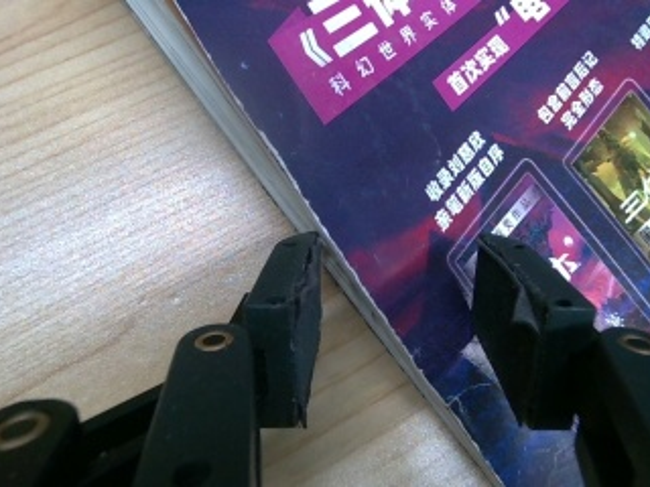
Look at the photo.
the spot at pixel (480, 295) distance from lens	4 inches
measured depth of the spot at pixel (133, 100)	5 inches
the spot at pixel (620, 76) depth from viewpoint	5 inches
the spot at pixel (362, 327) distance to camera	4 inches
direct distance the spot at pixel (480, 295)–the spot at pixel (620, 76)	4 inches
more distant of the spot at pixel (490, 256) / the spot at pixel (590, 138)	the spot at pixel (590, 138)
